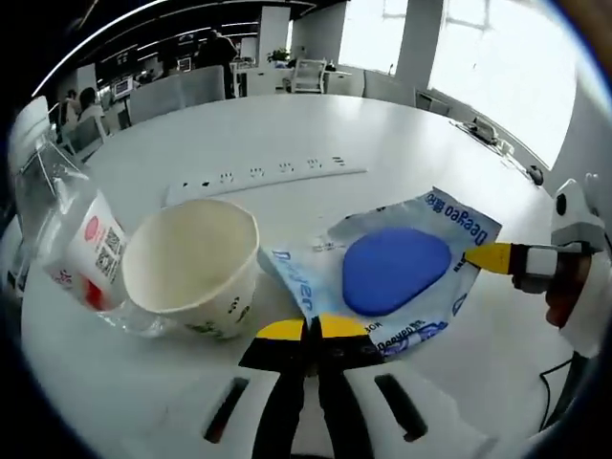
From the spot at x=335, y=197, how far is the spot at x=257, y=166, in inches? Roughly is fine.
5
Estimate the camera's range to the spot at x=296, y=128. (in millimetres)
387
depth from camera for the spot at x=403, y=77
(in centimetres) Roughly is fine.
198
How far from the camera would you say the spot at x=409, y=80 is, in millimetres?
1915
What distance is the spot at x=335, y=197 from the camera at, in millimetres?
239
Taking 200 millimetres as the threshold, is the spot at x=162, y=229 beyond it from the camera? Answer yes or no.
no
